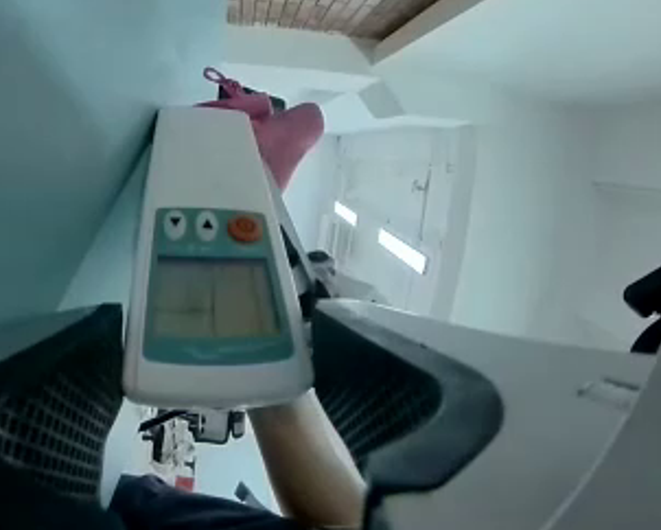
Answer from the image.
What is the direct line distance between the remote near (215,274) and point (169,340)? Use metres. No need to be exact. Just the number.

0.02

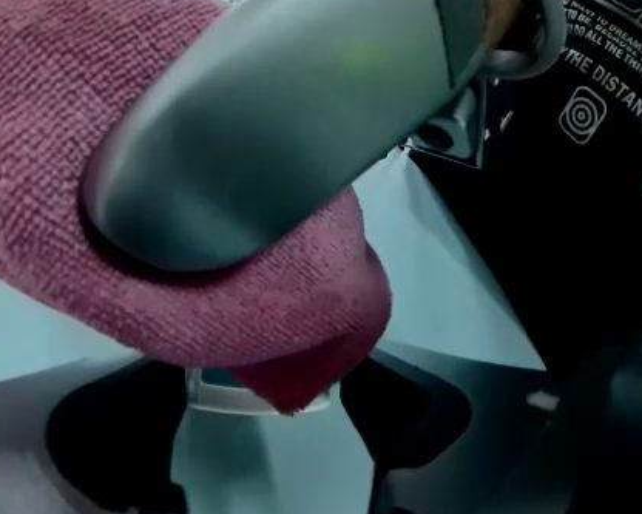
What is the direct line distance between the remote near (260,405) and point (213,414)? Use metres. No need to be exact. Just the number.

0.03

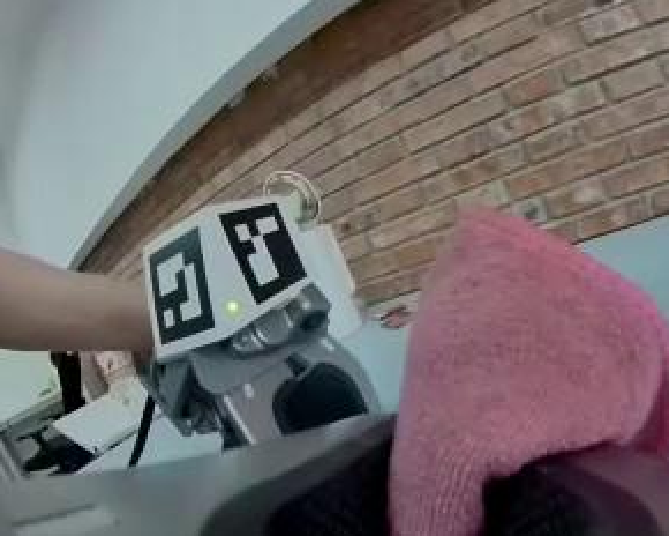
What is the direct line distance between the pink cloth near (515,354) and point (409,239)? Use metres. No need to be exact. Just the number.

0.71

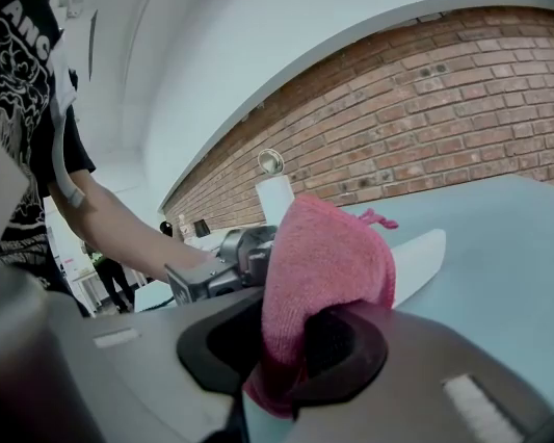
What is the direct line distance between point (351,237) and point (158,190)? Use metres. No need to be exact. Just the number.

3.19

